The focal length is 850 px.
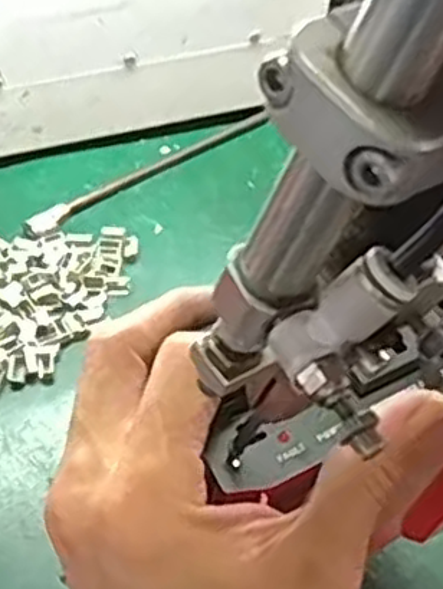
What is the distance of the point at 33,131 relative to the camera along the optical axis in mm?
654

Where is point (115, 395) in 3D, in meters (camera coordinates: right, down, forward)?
(-0.031, 0.030, 0.245)

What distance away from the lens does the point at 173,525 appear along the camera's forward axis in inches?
8.45

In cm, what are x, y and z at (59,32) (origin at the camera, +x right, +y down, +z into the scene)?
(-11.3, -18.3, 59.6)

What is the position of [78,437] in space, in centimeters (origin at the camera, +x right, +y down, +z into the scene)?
(-4.1, 4.1, 24.0)

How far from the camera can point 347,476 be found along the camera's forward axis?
0.243 metres

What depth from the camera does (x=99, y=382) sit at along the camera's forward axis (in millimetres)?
247

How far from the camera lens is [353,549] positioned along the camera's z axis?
0.779ft

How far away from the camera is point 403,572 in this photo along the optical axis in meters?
0.469

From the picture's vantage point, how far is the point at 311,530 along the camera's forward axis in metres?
0.236

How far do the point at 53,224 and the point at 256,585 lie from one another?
0.431 metres

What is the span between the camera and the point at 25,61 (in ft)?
1.989

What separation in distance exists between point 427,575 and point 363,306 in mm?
376

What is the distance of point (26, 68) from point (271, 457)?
44.5 cm

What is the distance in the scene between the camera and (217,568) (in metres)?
0.219
